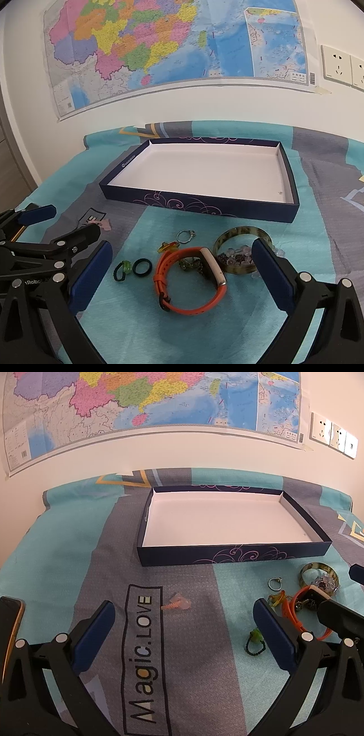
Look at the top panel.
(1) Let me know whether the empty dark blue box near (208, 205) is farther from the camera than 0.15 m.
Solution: Yes.
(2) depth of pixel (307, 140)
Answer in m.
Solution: 0.323 m.
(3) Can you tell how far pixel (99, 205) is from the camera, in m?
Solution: 0.269 m.
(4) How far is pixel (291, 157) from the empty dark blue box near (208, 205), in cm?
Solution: 22.3 cm.
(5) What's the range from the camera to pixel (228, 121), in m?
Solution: 0.398 m.
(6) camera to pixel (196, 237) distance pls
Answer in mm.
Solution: 191 mm.
